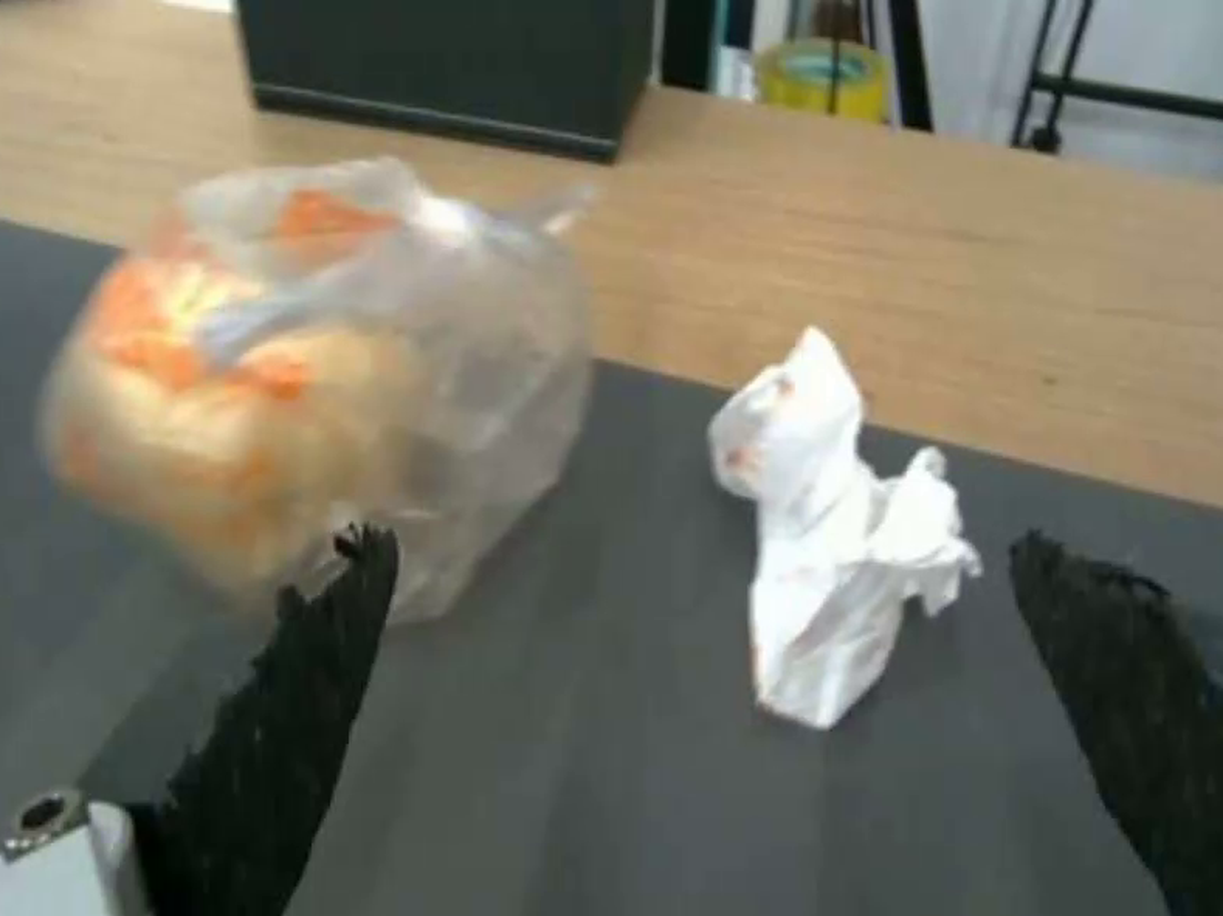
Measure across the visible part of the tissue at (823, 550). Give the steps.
Actual size ≈ 7.0 cm
Edges: (709, 434), (899, 627)
Size in the image = sqrt((899 - 709)^2 + (627 - 434)^2) = 271 px
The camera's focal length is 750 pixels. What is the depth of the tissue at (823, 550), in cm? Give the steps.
Distance from the camera = focal length * actual size / size in the image = 750 * 7.0 / 271 = 19.4 cm
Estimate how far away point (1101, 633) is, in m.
0.101
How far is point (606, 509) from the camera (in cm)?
22.5
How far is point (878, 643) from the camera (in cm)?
18.7
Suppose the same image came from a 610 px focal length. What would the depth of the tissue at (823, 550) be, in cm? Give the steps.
Distance from the camera = focal length * actual size / size in the image = 610 * 7.0 / 271 = 15.8 cm
